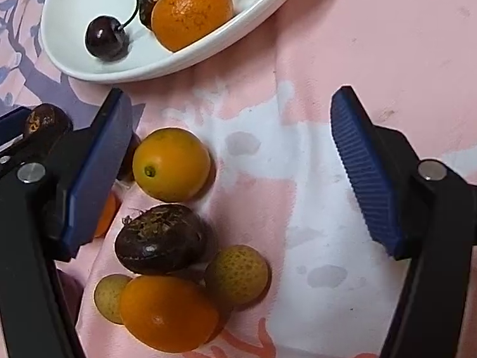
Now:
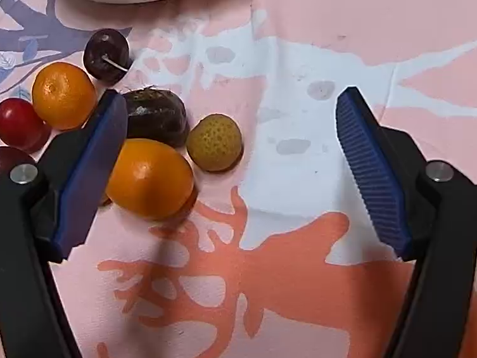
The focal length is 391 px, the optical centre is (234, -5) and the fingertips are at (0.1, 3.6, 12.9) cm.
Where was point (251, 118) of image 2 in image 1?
[279, 240]
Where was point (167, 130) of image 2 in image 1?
[183, 266]
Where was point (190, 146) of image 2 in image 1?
[210, 284]
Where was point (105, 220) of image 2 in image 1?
[135, 344]
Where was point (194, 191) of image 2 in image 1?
[219, 323]
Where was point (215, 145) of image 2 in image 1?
[234, 288]
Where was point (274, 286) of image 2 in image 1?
out of view
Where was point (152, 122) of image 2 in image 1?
[164, 263]
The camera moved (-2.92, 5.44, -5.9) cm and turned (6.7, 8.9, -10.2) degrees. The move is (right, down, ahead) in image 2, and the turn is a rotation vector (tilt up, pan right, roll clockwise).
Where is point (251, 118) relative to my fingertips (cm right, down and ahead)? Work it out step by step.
Same point in image 1: (279, 240)
Lens distortion: too large to triangulate
Depth ≈ 18.4 cm
Right of the camera ≈ 0.8 cm
Down from the camera ≈ 6.0 cm
Offset = (right, down, depth) − fingertips = (0.8, 6.0, 18.4) − (0.1, 3.6, 12.9) = (0.7, 2.4, 5.5) cm
Would the fingertips close on that exact spot? no
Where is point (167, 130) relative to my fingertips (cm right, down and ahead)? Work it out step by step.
Same point in image 1: (183, 266)
Lens distortion: too large to triangulate
Depth ≈ 16.7 cm
Right of the camera ≈ -3.0 cm
Down from the camera ≈ 6.1 cm
Offset = (right, down, depth) − fingertips = (-3.0, 6.1, 16.7) − (0.1, 3.6, 12.9) = (-3.1, 2.5, 3.8) cm
Would the fingertips close on that exact spot? no
